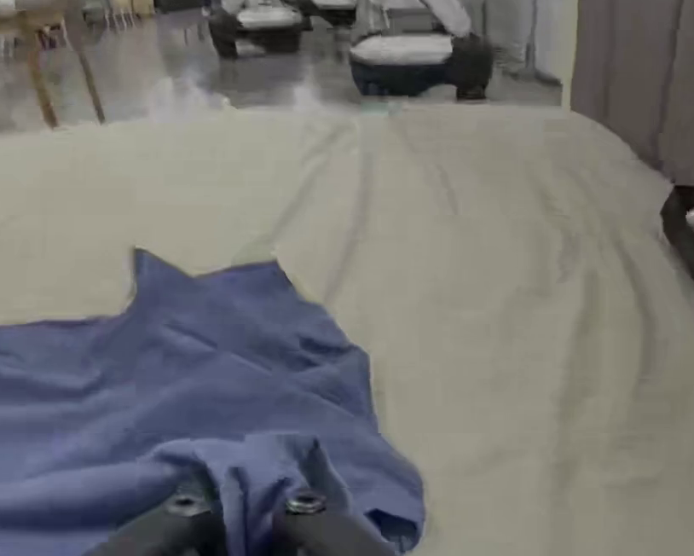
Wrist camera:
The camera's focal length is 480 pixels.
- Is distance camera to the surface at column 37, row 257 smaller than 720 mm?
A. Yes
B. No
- A
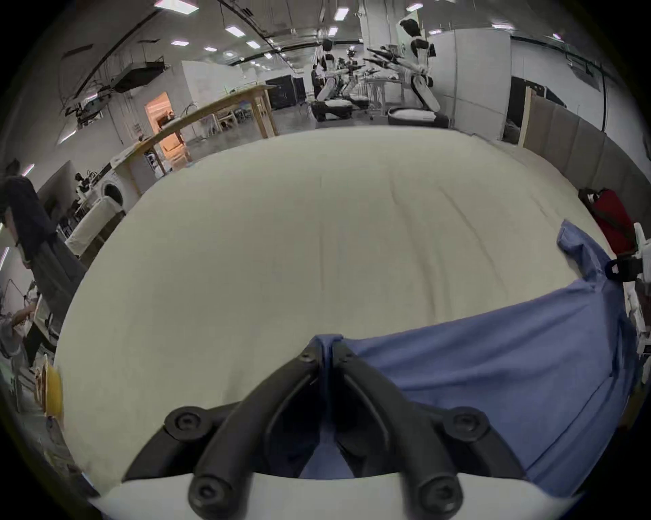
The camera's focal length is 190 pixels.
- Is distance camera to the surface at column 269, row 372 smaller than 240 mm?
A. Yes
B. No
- A
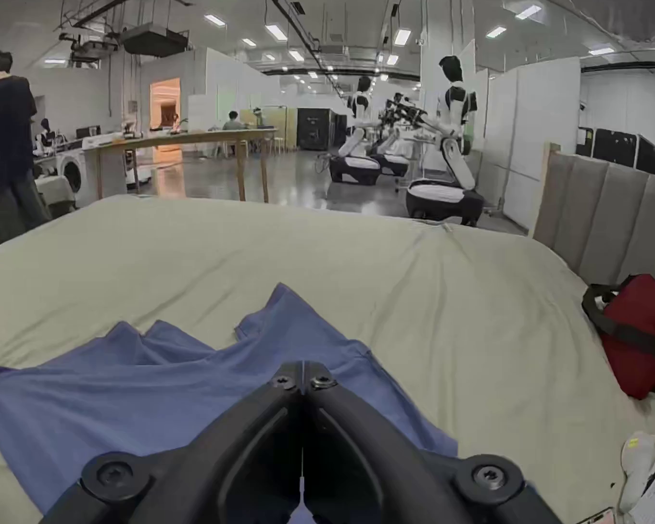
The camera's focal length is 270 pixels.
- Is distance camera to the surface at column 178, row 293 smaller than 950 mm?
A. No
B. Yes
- B
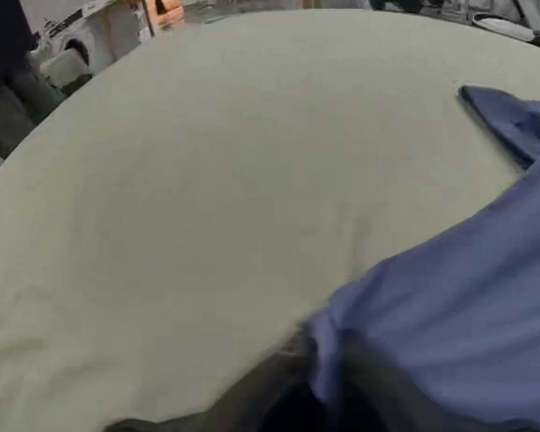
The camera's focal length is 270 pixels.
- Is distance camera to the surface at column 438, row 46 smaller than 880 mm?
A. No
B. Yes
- B
